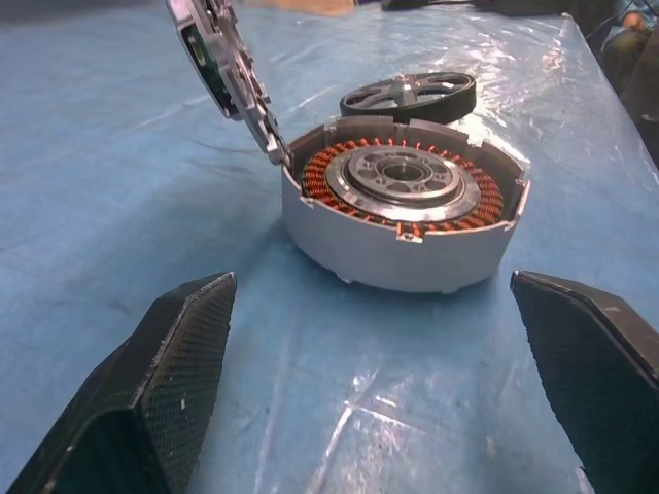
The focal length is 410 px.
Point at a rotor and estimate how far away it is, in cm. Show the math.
Position in the image: (409, 96)
Edges: (342, 97), (476, 97)
Size in the image = 476 - 342 = 134 px
True size ≈ 8.1 cm
Distance = focal length * true size / size in the image = 410 * 8.1 / 134 = 24.8 cm
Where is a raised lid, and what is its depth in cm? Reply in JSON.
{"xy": [222, 67], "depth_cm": 10.0}
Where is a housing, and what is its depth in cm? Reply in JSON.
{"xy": [402, 263], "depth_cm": 12.5}
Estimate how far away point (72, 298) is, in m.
0.135
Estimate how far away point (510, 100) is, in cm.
33.9
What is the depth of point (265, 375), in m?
0.118
